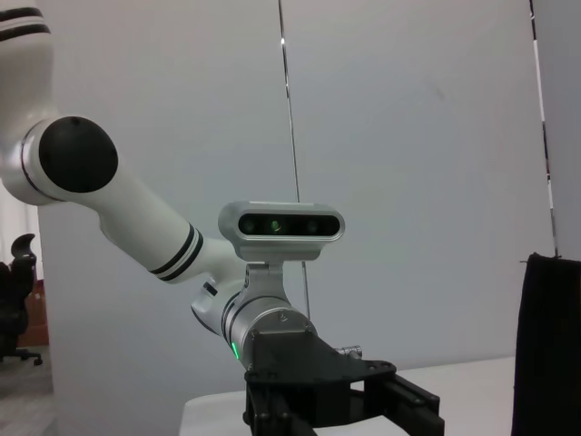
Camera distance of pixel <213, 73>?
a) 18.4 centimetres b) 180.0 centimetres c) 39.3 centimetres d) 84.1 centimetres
d)
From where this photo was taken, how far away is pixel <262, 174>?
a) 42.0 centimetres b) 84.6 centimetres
b)
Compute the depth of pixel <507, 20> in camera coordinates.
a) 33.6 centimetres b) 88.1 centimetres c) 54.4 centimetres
b)
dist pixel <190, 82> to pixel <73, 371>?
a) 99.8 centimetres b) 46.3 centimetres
b)
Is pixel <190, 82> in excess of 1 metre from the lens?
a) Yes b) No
b)
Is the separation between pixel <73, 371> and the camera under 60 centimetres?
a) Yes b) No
b)
